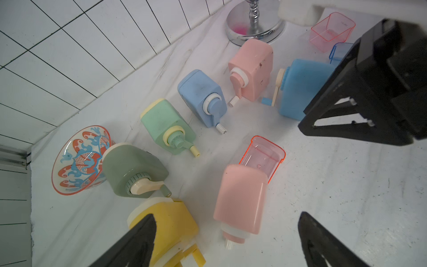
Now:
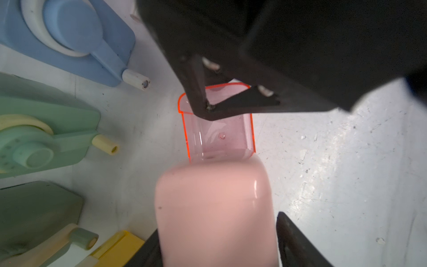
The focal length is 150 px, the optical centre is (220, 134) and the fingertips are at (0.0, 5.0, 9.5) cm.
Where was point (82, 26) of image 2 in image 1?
[217, 107]
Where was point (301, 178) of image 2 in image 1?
[291, 214]
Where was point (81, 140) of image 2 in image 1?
[189, 145]
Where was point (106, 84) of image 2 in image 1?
[206, 126]
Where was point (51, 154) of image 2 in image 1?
[183, 145]
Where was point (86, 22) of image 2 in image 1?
[218, 106]
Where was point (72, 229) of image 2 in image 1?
[162, 184]
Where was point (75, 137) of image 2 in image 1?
[188, 143]
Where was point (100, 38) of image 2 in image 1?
[218, 111]
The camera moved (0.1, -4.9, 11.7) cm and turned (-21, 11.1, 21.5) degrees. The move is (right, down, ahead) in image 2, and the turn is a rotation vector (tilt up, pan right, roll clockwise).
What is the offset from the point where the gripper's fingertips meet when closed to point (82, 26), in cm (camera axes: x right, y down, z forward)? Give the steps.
In image 1: (217, 107)
Lens distortion: small
With the camera's turn undone = (217, 107) rotated by (21, -11.1, -21.5) degrees = (162, 52)
Parallax in x = 162 - 82 = 80 px
Pixels from centre = 162 - 220 = -58 px
Depth = (focal length × move right - pixels from centre × move ahead) / parallax = (150 × 0.1 - (-58) × 11.7) / 80 = (15 - (-678.6)) / 80 = 693.6 / 80 = 8.7 cm
Right of the camera ≈ -8.1 cm
Down from the camera ≈ -5.8 cm
From the fingertips = (right, down, depth) - fingertips = (-8.1, -5.8, 8.7) - (0.0, 5.0, 9.5) = (-8.1, -10.8, -0.8) cm
Between the fingers? no
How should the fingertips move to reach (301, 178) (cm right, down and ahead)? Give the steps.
In image 1: (291, 214)
Lens distortion: small
With the camera's turn undone = (291, 214) rotated by (21, -11.1, -21.5) degrees = (265, 129)
Parallax in y = 129 - 178 = -49 px
Pixels from centre = 129 - 134 = -5 px
Depth = (focal length × move down - pixels from centre × move ahead) / parallax = (150 × (-4.9) - (-5) × 11.7) / (-49) = (-735 - (-58.5)) / (-49) = -676.5 / (-49) = 13.8 cm
Right of the camera ≈ 7.4 cm
Down from the camera ≈ 3.8 cm
From the fingertips = (right, down, depth) - fingertips = (7.4, 3.8, 13.8) - (0.0, 5.0, 9.5) = (7.4, -1.2, 4.3) cm
Between the fingers? no
